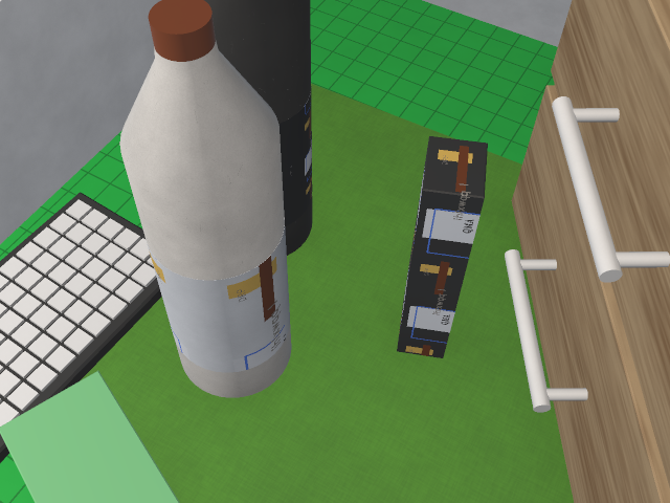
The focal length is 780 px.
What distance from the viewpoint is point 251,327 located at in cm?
51.7

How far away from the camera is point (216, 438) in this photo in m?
0.568

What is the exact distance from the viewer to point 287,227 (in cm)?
64.0

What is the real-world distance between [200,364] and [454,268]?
19.2 cm

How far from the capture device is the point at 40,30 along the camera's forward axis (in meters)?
0.715

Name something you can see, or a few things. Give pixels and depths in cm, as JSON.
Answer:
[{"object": "box", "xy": [442, 242], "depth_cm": 49.8}, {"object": "bottle", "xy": [210, 205], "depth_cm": 41.1}]

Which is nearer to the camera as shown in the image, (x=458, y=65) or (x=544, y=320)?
(x=544, y=320)

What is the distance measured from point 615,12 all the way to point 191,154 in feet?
0.851

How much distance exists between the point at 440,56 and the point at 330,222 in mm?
258

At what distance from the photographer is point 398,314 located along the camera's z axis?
2.084 feet

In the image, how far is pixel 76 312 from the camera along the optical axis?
2.004 feet

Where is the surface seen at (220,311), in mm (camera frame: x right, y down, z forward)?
(-73, 38, 492)

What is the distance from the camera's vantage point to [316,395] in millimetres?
590

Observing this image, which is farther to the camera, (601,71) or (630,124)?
(601,71)

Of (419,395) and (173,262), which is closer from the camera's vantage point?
(173,262)

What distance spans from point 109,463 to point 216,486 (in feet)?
0.358

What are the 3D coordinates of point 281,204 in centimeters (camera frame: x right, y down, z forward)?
(-3.2, -2.8, 46.4)

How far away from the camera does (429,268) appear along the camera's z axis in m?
0.522
